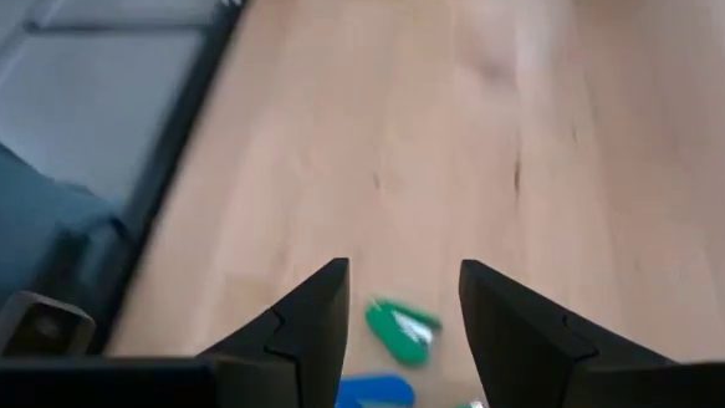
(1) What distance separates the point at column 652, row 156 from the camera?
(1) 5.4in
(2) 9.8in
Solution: 2
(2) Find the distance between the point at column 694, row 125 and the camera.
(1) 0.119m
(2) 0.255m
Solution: 2
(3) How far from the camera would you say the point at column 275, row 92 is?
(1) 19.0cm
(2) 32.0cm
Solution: 2
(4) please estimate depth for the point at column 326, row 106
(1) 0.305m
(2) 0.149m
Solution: 1
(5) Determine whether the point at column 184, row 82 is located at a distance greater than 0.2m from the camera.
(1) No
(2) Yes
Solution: 2
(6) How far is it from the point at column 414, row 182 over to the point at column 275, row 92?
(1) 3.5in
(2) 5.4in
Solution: 2
